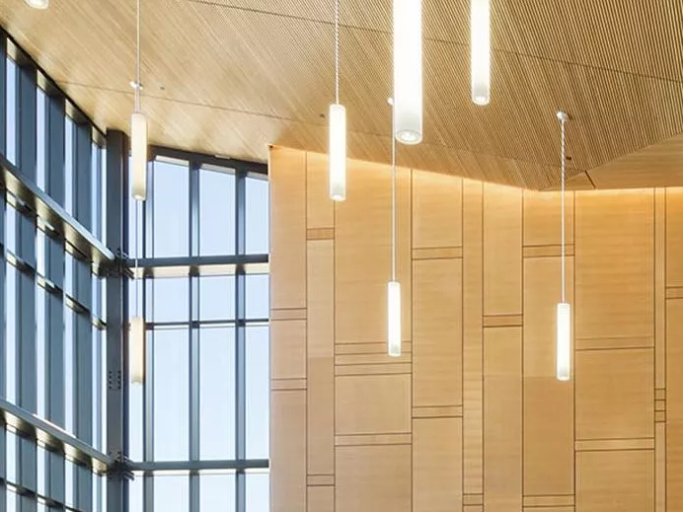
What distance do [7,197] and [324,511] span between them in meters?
4.66

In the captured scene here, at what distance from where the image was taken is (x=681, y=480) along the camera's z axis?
21.7m

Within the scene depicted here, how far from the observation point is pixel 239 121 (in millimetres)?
22703

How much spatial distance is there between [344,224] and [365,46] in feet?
14.5

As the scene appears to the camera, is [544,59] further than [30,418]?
No

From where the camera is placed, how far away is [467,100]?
19179mm

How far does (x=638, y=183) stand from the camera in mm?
22086

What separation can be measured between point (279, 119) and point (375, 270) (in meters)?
1.95

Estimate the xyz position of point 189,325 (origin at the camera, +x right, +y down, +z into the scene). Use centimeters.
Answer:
(-181, 84, 2529)

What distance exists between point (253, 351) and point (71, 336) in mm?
2566

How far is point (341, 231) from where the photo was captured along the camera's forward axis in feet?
74.5

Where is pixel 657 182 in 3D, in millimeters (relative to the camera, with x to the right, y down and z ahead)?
(3412, -793, 22077)

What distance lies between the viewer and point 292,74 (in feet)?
65.6

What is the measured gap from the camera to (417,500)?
21981 mm

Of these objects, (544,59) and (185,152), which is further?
(185,152)

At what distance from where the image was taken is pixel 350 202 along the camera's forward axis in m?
22.9

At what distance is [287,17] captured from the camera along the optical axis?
59.0ft

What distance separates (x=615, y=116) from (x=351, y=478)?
5.27 meters

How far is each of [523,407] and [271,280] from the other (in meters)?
3.15

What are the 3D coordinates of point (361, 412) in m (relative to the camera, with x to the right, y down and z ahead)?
(0.22, 1.69, 22.29)
